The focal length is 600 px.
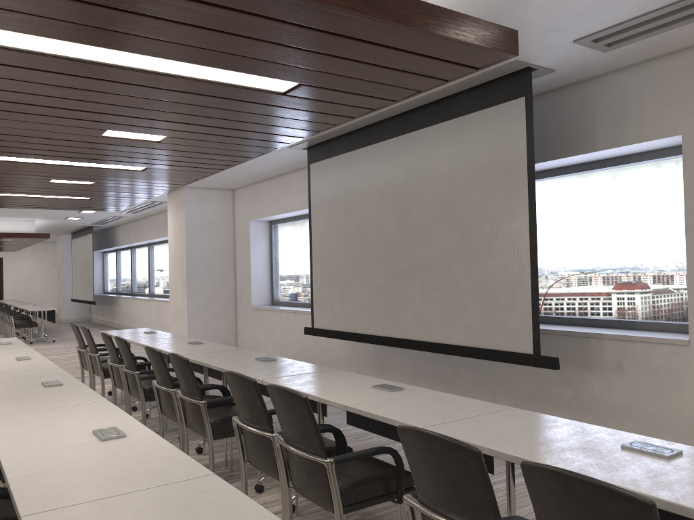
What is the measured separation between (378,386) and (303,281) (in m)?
6.02

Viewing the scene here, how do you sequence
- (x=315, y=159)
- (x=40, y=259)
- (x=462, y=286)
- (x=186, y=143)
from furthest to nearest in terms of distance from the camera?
(x=40, y=259) > (x=315, y=159) > (x=462, y=286) > (x=186, y=143)

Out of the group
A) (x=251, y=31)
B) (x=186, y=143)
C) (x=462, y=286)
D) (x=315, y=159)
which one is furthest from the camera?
(x=315, y=159)

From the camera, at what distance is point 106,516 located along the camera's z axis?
5.48ft

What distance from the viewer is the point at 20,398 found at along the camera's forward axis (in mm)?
3378

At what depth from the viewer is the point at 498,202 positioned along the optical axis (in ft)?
15.5

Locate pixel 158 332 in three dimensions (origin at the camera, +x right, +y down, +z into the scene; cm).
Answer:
(-224, 86, 714)

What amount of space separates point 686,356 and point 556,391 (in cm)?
115

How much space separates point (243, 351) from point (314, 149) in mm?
2809

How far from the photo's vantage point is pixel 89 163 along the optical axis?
536cm

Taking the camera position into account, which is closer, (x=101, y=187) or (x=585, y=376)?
(x=585, y=376)

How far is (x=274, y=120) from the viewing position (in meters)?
3.97

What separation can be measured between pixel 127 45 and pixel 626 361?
13.1 ft

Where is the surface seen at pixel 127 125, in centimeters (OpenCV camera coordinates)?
(-146, -90, 401)

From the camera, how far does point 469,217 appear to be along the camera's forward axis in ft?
16.3

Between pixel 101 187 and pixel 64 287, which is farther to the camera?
pixel 64 287

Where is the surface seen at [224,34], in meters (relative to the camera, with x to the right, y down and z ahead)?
(-0.52, -0.95, 2.53)

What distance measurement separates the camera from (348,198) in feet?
21.1

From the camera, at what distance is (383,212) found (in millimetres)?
5924

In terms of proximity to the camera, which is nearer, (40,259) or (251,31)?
(251,31)

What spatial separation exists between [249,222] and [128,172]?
13.6 ft

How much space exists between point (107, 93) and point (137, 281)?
14525 mm

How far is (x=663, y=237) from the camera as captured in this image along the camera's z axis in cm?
470
